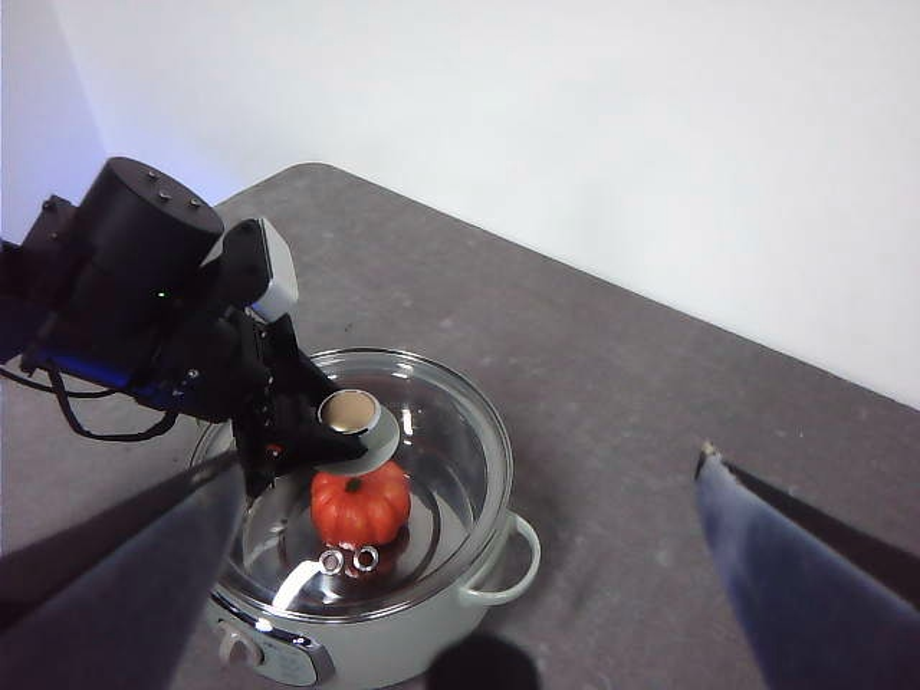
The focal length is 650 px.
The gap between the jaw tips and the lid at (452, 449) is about 425 millimeters.
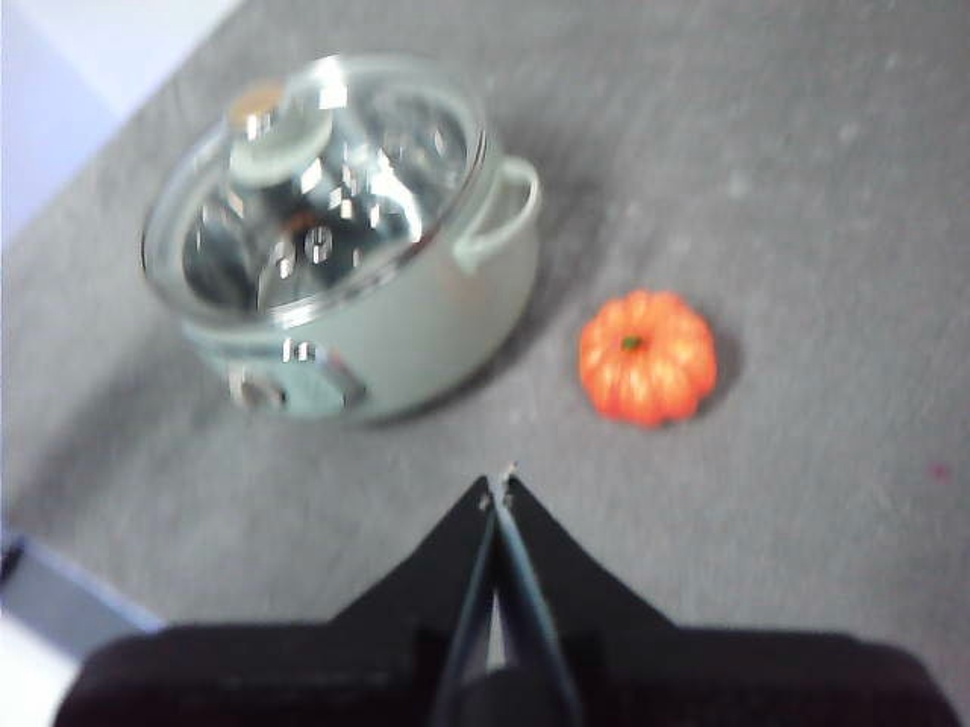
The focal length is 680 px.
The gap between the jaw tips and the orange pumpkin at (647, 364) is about 265 millimeters.
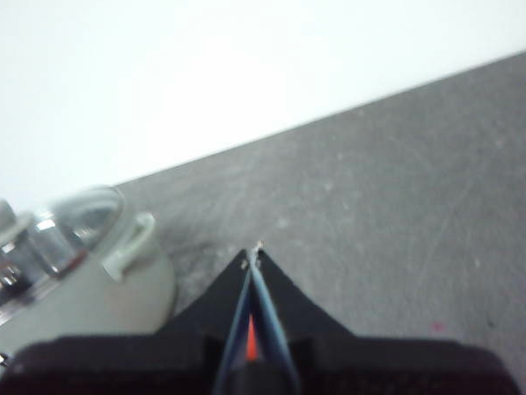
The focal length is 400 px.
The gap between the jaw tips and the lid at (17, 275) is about 439 millimeters.
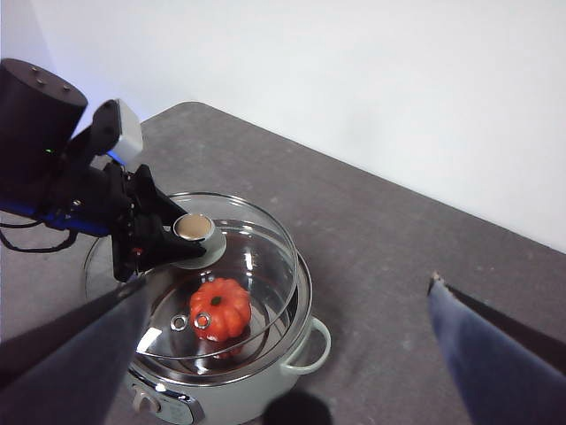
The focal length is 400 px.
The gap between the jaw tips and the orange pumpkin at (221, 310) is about 379 millimeters.
